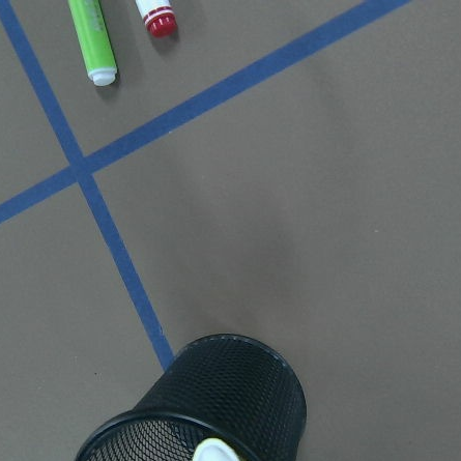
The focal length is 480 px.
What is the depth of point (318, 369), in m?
0.257
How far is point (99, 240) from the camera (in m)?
0.279
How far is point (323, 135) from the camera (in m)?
0.236
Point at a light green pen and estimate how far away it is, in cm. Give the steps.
Position in the image: (84, 25)
Edge pixels: (80, 44), (108, 37)
Size in pixels = sqrt((108 - 80)^2 + (44 - 37)^2) = 29 px
Real size: about 1.5 cm
Depth = focal length * real size / size in pixels = 480 * 1.5 / 29 = 24.8 cm
